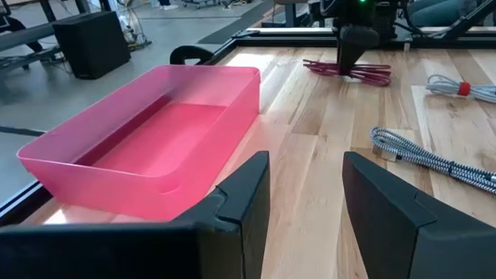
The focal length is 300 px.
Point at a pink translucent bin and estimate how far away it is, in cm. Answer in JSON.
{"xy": [131, 159], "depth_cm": 37.8}
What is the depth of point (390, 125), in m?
0.40
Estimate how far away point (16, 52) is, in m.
3.21
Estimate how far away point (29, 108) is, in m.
2.53
